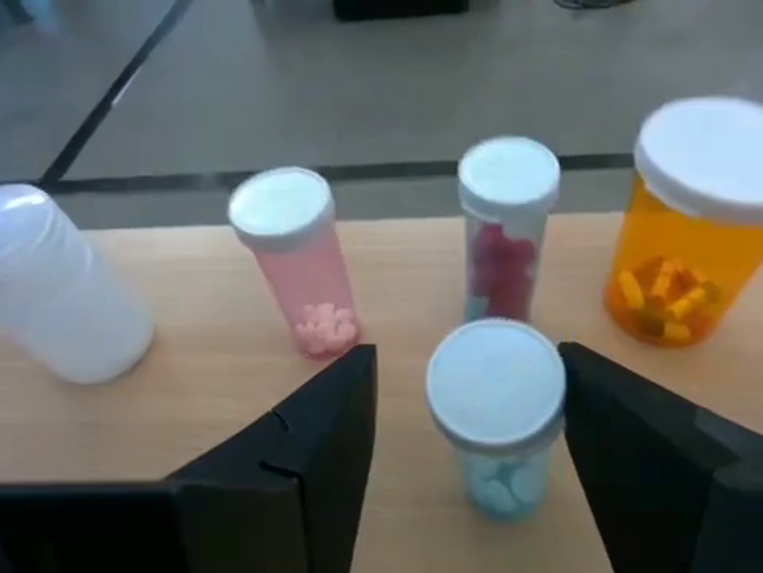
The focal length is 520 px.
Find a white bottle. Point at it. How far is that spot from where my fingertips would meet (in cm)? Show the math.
Where the fingertips would meet: pixel (480, 371), depth: about 10.9 cm
White bottle: pixel (38, 287), depth: about 14.1 cm
Forward = object depth - fingertip depth = 14.1 - 10.9 = 3.2 cm
Right of the fingertips: about -11.8 cm
Down from the fingertips: about -1.7 cm
Total distance = sqrt(forward^2 + right^2 + down^2) = sqrt(3.2^2 + (-11.8)^2 + (-1.7)^2) = 12.3 cm
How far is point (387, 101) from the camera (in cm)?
191.2
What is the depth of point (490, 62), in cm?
204.4
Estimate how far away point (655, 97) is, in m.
1.820
